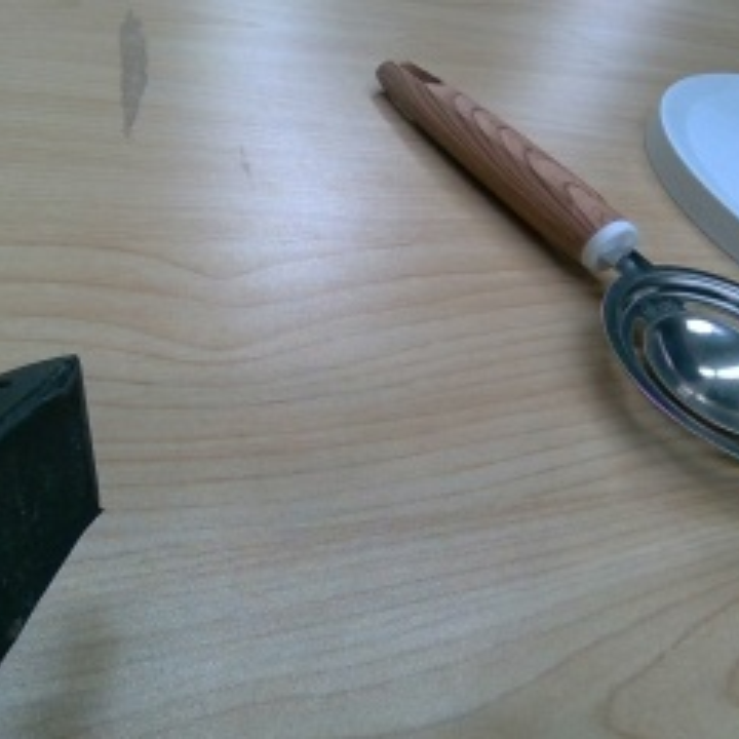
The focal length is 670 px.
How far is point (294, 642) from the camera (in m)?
0.115
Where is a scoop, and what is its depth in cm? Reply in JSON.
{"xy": [706, 337], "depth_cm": 18.0}
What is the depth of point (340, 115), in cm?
24.1
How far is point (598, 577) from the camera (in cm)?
13.6
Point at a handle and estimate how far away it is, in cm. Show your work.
Pixel: (552, 198)
Opposite edges: (485, 182), (526, 136)
Span in pixels = √((526 - 485)² + (182 - 136)²) = 62 px
Actual span ≈ 2.0 cm
Distance = focal length · actual span / span in pixels = 670 · 2.0 / 62 = 21.6 cm
